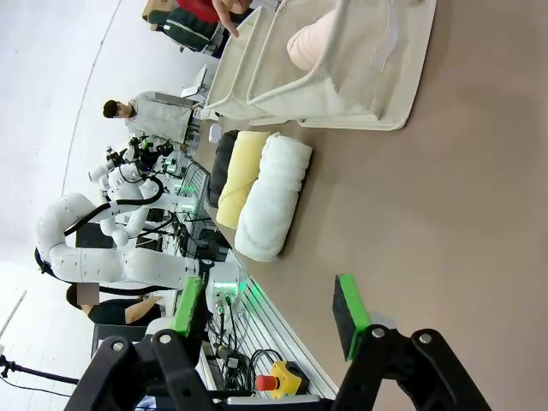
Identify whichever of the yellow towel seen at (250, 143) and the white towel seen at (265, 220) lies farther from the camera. the yellow towel
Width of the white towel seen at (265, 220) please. 7.7cm
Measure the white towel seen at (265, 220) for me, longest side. 20.6cm
